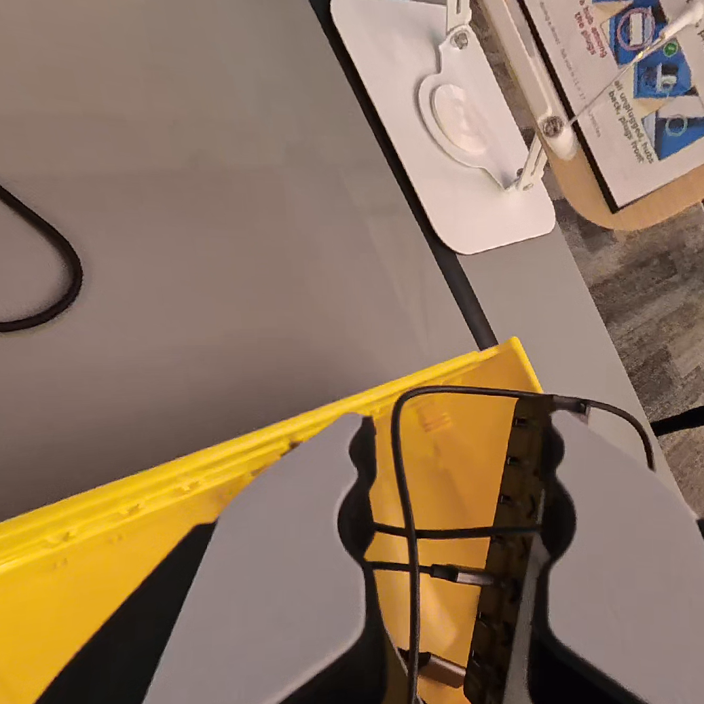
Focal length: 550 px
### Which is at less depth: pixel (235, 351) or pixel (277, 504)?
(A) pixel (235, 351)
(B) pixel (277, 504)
B

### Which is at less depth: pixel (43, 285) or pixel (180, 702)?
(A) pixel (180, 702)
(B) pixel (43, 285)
A

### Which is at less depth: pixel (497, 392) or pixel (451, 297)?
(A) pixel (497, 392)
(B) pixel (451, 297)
A

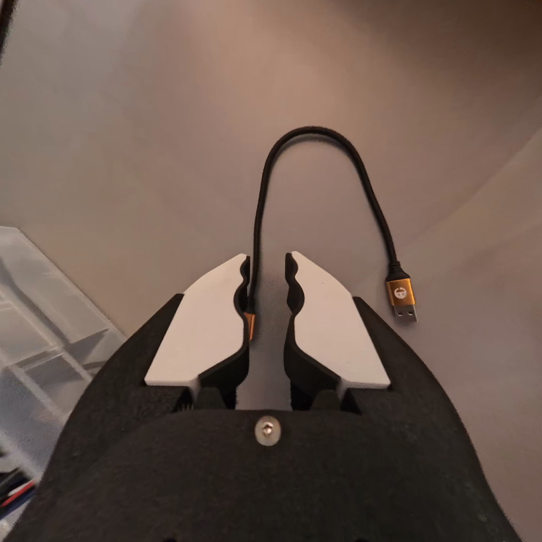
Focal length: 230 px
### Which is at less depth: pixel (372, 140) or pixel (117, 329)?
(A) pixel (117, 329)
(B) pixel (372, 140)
B

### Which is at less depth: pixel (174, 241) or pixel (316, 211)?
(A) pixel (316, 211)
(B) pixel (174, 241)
A

